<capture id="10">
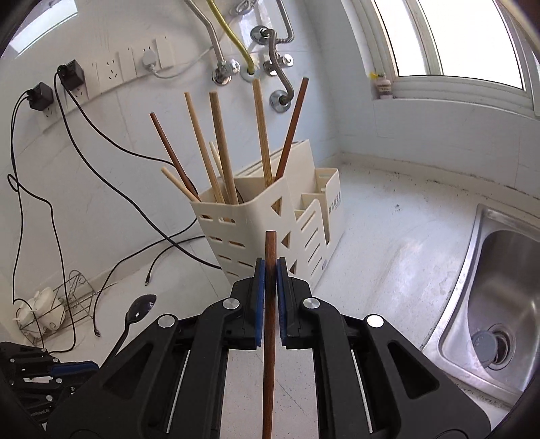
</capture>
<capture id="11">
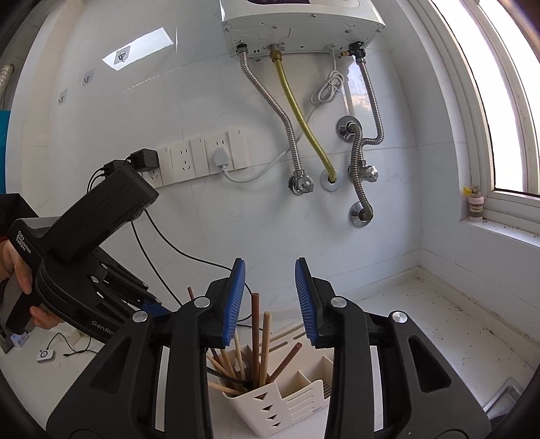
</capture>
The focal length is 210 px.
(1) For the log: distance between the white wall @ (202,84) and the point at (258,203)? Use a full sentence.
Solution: The vector from the white wall @ (202,84) to the point at (258,203) has a length of 31.9 centimeters.
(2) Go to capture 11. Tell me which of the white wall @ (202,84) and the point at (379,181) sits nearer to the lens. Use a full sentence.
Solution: Looking at the white wall @ (202,84) and the point at (379,181), what sits nearer the lens is the white wall @ (202,84).
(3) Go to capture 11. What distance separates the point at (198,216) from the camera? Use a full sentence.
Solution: The point at (198,216) appears at a camera distance of 46.2 centimeters.
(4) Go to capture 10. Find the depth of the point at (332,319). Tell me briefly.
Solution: The depth of the point at (332,319) is 6.8 centimeters.
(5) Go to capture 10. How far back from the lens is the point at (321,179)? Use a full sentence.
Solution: The point at (321,179) lies at roughly 33.4 centimeters from the camera.
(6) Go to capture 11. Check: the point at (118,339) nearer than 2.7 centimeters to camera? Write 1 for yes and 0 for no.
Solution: 0
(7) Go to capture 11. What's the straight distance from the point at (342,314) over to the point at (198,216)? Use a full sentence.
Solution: From the point at (342,314) to the point at (198,216) it is 43.9 centimeters.
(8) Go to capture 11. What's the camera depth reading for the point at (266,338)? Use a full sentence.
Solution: The estimated depth of the point at (266,338) from the camera is 16.8 centimeters.
